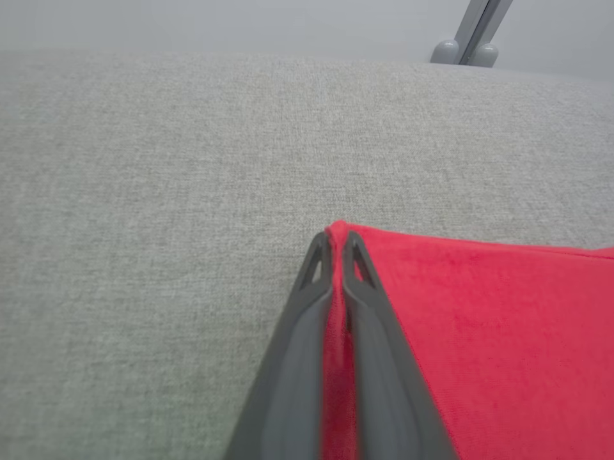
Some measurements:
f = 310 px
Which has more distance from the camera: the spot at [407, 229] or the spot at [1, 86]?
The spot at [1, 86]
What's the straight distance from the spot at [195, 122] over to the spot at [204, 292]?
9.8 centimeters
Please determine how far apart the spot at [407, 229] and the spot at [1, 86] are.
24.9 centimeters
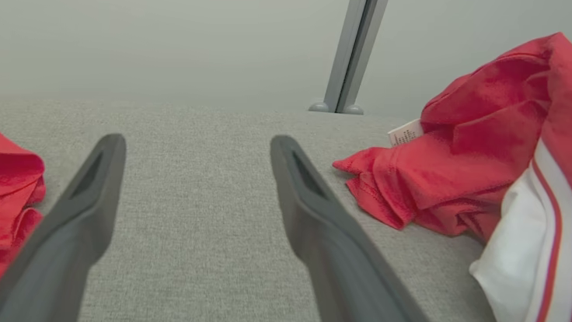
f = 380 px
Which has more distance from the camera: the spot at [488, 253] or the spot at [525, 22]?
The spot at [525, 22]
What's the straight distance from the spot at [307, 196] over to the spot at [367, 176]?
24.6 centimeters
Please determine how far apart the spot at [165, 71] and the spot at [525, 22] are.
66.7 centimeters
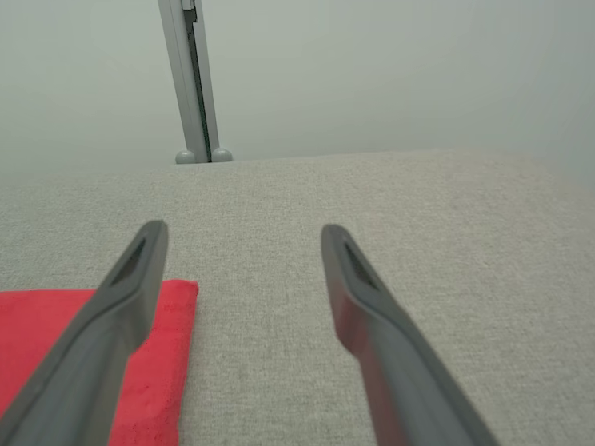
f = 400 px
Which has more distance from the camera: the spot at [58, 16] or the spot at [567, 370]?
The spot at [58, 16]
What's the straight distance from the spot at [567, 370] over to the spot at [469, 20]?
56.4 centimeters
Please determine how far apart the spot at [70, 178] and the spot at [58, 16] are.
33.7 centimeters
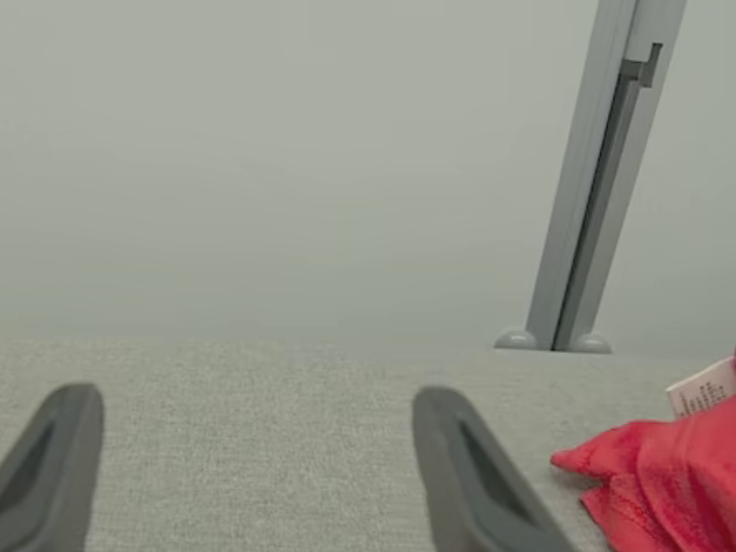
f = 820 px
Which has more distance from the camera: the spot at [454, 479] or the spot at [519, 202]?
The spot at [519, 202]
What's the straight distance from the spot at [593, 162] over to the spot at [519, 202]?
7.0 centimeters
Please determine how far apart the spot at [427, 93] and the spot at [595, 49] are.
13.7 centimeters
